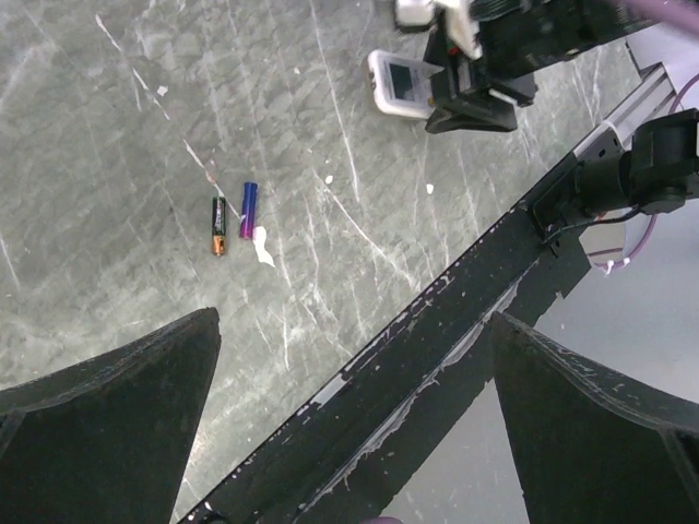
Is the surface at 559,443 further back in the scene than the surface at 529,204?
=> no
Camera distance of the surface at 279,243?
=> 38.0cm.
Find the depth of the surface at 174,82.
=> Close to 35.4cm.
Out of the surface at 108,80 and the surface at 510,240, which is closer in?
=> The surface at 108,80 sits closer.
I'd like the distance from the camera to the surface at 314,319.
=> The camera is 38.7cm from the surface at 314,319.
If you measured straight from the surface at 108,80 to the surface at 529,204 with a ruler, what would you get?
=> 41.4cm or so.
